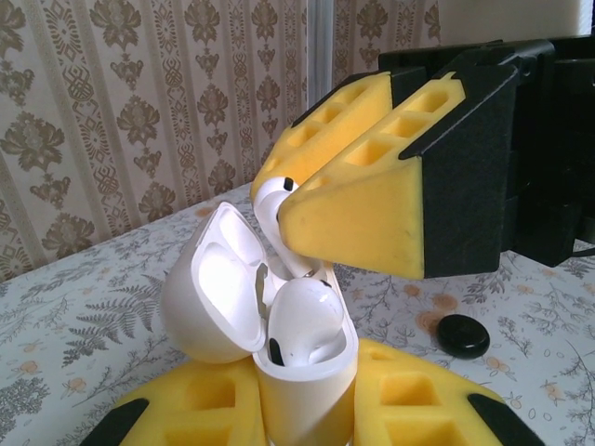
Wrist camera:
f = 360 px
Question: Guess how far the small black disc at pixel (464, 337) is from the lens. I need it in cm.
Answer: 34.3 cm.

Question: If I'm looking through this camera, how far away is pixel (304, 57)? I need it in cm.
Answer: 78.7 cm.

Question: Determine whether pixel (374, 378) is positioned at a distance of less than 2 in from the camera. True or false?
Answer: False.

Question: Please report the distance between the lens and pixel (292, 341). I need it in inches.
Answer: 2.7 in.

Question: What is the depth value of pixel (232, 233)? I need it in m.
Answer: 0.097 m.

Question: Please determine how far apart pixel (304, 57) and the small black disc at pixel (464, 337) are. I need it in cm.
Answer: 66.4 cm.

